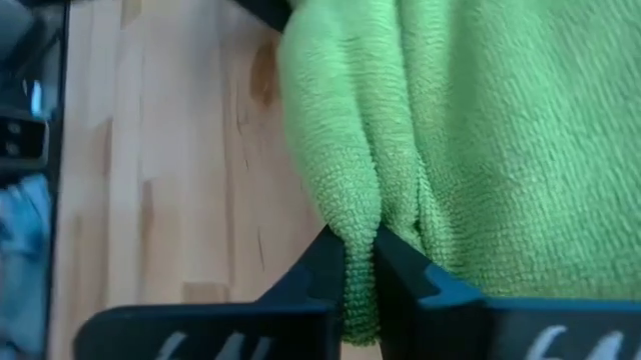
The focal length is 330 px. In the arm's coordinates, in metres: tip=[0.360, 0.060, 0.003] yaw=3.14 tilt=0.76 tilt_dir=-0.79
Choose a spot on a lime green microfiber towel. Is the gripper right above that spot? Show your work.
Lime green microfiber towel: pixel (462, 100)
Going straight down, the gripper lands at: (373, 236)
Gap right in the picture ≈ 0.034 m
Gap up in the picture ≈ 0.045 m
Picture right, in the arm's axes = (cos(yaw), sin(yaw)) = (cos(3.14), sin(3.14)) = (-1.000, 0.002)
Picture up, in the arm's axes = (-sin(yaw), cos(yaw)) = (-0.002, -1.000)
Move = gap right × picture right + gap up × picture up = 0.034 × (-1.000, 0.002) + 0.045 × (-0.002, -1.000) = (-0.034, -0.045) m
Goal = tip + move = (0.360, 0.060) + (-0.034, -0.045) = (0.326, 0.015) m
Distance to move = √((-0.034)² + (-0.045)²) = 0.056 m
Lined up (within 0.02 m)? 0.056 ≥ 0.02, so no
